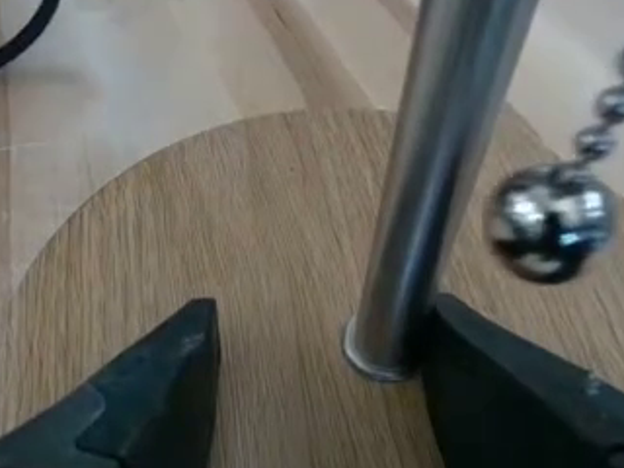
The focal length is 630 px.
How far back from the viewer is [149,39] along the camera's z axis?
240mm

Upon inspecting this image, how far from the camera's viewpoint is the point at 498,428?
0.258 feet

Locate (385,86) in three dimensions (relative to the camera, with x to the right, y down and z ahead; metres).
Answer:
(0.026, -0.053, 0.224)

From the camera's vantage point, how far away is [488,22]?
6.9cm

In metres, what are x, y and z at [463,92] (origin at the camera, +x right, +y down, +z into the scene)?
(0.018, -0.017, 0.076)

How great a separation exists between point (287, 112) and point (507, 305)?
8.8cm

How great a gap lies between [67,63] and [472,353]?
0.201 metres

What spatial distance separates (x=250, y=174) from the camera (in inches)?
6.87

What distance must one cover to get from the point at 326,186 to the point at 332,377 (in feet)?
0.196

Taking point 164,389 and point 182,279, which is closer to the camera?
point 164,389

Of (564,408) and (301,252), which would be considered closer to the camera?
(564,408)

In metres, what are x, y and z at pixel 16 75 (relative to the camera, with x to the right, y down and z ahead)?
(-0.109, -0.059, 0.221)

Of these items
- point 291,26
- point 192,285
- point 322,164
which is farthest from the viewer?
point 291,26

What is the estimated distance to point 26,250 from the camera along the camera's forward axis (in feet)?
0.541

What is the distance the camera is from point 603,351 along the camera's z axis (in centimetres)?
14.5

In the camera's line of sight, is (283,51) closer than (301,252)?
No

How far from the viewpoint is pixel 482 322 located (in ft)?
0.306

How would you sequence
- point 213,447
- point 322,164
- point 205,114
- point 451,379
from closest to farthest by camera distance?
point 451,379
point 213,447
point 322,164
point 205,114

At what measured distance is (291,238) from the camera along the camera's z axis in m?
0.158

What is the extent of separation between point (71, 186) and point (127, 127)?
31 millimetres

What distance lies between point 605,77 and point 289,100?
11.5cm

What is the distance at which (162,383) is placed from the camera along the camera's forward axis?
0.233ft

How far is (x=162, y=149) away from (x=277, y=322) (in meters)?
0.070
